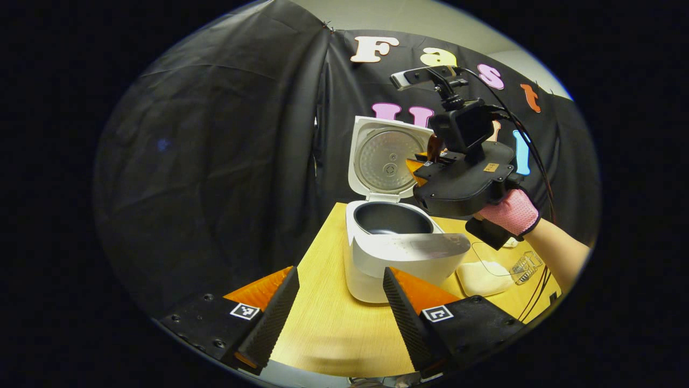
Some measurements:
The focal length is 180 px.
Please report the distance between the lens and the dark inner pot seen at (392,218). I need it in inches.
19.6 inches or so.
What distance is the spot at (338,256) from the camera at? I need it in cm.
Roughly 44.3 centimetres from the viewpoint.
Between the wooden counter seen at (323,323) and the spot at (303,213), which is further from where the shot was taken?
I think the spot at (303,213).
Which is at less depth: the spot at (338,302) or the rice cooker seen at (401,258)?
The rice cooker seen at (401,258) is nearer.
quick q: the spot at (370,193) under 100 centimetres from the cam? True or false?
True.
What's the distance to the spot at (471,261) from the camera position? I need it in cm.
42.6 centimetres from the camera.
